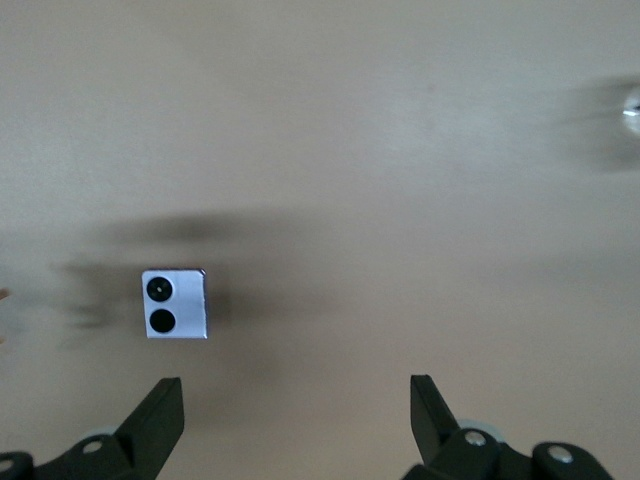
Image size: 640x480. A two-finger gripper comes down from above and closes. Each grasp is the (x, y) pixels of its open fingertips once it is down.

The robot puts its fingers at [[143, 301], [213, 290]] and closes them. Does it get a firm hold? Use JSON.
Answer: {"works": true}

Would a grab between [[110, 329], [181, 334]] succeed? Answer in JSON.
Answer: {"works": false, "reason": "finger_hits_object"}

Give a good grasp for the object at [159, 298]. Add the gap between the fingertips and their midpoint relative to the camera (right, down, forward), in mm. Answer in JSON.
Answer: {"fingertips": [[143, 305], [215, 313]], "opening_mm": 90, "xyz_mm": [-176, 83, 474]}

